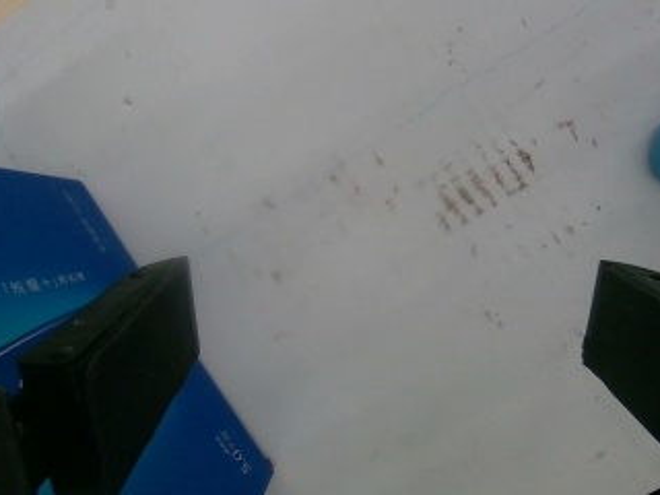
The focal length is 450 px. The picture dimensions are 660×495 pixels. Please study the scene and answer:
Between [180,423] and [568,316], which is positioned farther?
[568,316]

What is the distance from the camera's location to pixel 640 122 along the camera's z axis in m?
0.276

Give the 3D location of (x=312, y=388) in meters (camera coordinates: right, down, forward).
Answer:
(-0.012, 0.098, 0.311)

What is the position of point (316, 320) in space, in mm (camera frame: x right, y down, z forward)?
(-9, 50, 307)

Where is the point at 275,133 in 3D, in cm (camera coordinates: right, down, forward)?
(-3.6, -7.6, 30.0)

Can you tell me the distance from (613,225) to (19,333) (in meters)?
0.333

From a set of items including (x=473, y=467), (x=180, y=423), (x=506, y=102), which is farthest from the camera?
(x=473, y=467)

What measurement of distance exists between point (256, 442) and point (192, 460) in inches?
3.02

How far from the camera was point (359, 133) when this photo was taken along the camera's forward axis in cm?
29.4

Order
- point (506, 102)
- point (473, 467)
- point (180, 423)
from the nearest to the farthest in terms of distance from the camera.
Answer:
point (180, 423)
point (506, 102)
point (473, 467)

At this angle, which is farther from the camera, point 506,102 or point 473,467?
point 473,467

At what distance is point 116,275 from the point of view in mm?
285

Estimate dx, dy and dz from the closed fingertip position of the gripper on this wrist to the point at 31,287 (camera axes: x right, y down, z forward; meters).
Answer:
(-0.156, 0.012, 0.105)

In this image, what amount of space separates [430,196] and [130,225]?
0.206 metres

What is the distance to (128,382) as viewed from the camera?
2.80 inches

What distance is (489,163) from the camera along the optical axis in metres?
0.287

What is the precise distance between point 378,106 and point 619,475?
0.978ft

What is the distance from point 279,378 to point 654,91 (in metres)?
0.308

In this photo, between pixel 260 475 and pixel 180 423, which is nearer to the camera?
pixel 180 423

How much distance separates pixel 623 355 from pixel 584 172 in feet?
0.789

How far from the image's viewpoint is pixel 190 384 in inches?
11.42

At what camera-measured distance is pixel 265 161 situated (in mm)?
302

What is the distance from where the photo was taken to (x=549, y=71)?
279 mm

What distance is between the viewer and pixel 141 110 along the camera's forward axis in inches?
12.11

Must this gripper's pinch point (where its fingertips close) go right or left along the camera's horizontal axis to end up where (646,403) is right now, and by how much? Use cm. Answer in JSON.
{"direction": "right", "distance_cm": 4.1}

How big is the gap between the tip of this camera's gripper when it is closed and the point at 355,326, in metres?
0.197

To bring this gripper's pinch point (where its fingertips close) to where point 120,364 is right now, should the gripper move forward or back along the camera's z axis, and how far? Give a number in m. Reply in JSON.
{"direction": "back", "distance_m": 0.044}
